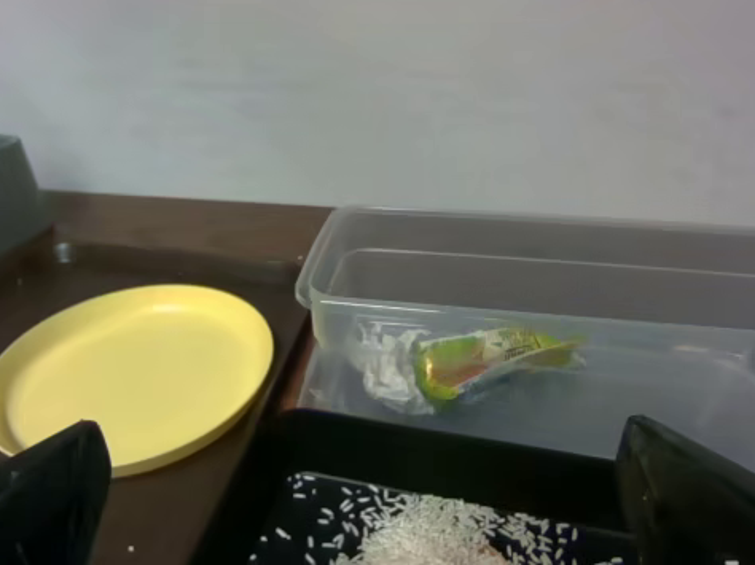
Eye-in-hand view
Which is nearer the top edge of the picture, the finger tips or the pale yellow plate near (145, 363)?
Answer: The pale yellow plate near (145, 363) is nearer the top of the picture than the finger tips.
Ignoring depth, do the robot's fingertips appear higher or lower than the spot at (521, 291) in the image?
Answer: In the image, the robot's fingertips appear lower than the spot at (521, 291).
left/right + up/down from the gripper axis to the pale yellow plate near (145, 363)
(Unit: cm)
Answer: Go 14.8 centimetres left and 13.8 centimetres down.
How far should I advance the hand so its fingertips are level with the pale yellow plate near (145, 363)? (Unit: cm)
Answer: 23.5 centimetres in the pointing direction.
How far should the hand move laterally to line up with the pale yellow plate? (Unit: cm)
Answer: Around 14.8 centimetres left.
